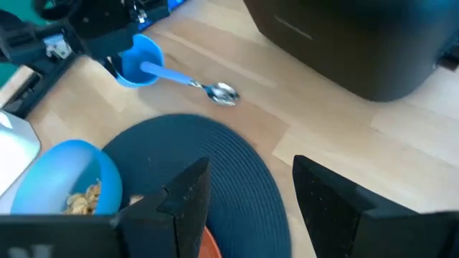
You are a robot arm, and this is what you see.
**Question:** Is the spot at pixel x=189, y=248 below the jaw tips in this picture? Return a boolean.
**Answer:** true

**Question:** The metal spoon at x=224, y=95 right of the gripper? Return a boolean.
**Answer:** false

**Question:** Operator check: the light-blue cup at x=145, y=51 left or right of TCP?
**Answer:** left

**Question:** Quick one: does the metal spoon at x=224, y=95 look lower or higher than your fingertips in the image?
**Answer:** higher

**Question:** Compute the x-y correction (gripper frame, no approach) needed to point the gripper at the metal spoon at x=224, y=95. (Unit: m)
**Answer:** left: 0.018 metres, down: 0.023 metres

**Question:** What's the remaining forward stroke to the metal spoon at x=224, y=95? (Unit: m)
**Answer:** approximately 0.255 metres

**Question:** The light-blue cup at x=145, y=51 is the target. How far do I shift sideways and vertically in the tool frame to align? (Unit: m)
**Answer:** left: 0.142 metres, up: 0.041 metres

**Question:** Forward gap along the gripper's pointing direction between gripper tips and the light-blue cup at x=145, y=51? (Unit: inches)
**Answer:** approximately 11.4 inches

